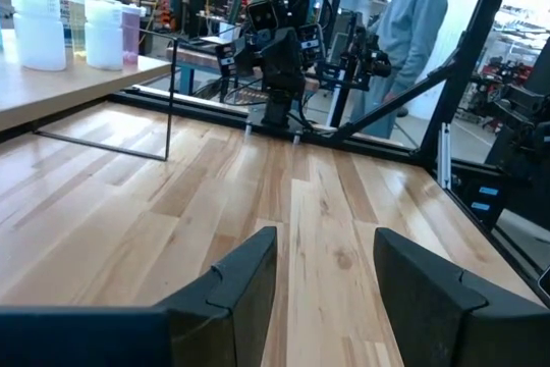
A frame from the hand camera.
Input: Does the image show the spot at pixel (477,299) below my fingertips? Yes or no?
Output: Yes.
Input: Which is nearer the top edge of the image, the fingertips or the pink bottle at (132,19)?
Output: The pink bottle at (132,19) is closer to the top edge than the fingertips.
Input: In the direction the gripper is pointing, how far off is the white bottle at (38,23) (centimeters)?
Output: The white bottle at (38,23): 20.8 cm.
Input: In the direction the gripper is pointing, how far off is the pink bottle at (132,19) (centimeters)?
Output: The pink bottle at (132,19): 31.7 cm.
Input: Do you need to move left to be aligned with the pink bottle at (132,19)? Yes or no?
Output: Yes
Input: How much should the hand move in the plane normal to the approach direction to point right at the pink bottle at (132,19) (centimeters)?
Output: The sideways and vertical offset from the gripper's axis to the pink bottle at (132,19) is 20.4 cm to the left and 10.6 cm up.
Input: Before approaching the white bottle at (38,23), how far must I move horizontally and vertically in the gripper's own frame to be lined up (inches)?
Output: Shift 9.2 in to the left and 3.5 in up.
